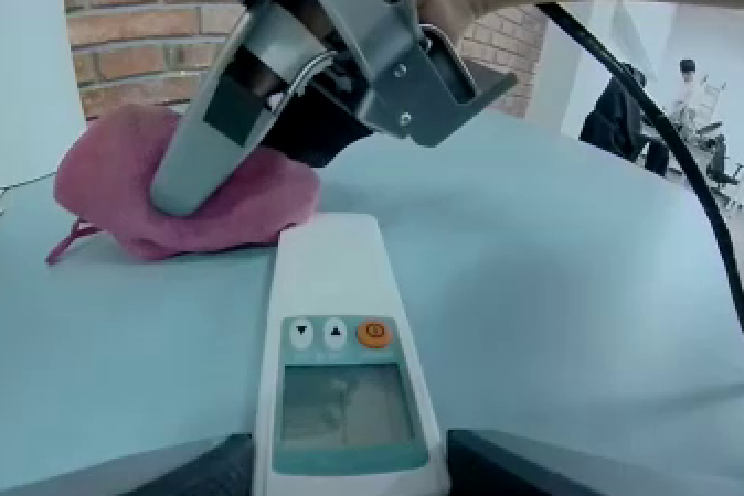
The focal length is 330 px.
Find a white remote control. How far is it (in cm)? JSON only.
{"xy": [345, 367], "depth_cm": 10.2}
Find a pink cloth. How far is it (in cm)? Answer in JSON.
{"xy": [113, 170], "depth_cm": 14.1}
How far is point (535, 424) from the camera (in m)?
0.11
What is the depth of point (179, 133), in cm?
12.2
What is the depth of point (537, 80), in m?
1.36
